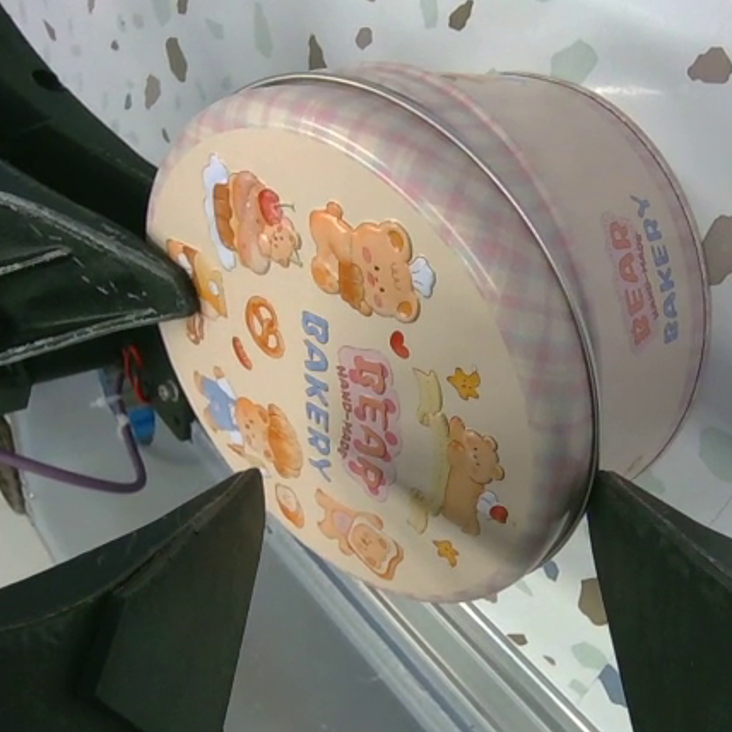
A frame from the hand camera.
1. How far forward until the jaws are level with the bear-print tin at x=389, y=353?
Around 1.5 cm forward.
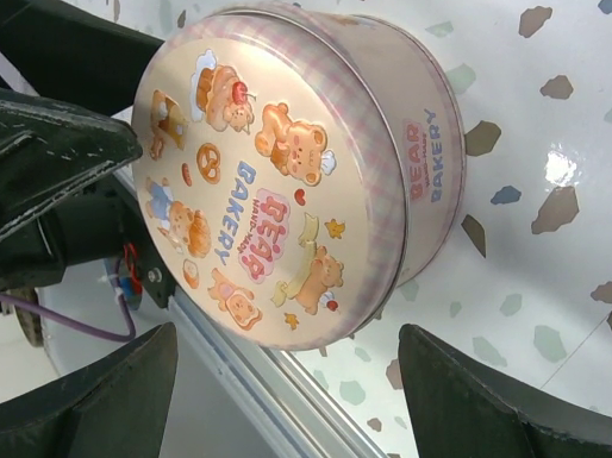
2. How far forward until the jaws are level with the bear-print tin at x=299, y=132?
Around 5.0 cm forward.
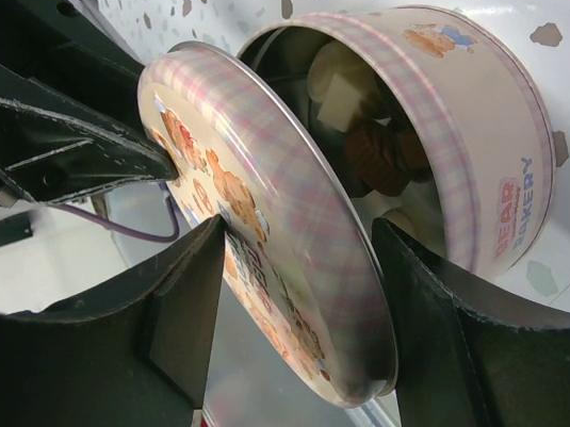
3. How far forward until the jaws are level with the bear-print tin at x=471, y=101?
Around 1.8 cm forward.
